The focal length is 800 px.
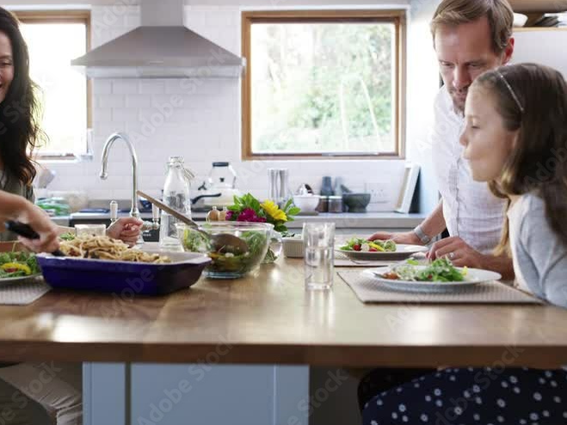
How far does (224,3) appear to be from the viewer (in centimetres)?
486

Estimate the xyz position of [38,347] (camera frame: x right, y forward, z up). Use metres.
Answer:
(-0.35, 1.10, -0.19)

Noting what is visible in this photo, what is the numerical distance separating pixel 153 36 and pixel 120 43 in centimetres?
20

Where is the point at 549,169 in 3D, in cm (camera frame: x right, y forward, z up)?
(50, 154, 8)

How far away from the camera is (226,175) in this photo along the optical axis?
193 inches

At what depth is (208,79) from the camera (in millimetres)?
4888

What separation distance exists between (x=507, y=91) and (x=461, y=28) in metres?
0.73

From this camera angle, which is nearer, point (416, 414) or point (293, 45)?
point (416, 414)

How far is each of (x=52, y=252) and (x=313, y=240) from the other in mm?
532

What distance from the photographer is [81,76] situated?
4.93 metres

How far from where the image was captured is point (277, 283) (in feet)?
5.78

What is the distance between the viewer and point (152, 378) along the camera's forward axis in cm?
132

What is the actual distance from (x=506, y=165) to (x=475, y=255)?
0.38 metres

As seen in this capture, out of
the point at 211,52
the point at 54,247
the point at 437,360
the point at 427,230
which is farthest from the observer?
the point at 211,52

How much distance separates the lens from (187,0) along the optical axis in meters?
4.83

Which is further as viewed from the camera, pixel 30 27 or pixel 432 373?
pixel 30 27

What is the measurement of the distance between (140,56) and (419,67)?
1.62 meters

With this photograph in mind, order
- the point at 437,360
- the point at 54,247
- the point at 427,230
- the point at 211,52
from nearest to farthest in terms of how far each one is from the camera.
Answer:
1. the point at 437,360
2. the point at 54,247
3. the point at 427,230
4. the point at 211,52

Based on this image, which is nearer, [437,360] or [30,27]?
[437,360]

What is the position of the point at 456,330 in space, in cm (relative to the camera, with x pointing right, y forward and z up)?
(26, 123, -18)

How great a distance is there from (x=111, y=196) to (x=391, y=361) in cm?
398

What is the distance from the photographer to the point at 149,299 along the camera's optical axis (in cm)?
149

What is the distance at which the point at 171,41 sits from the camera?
4395mm
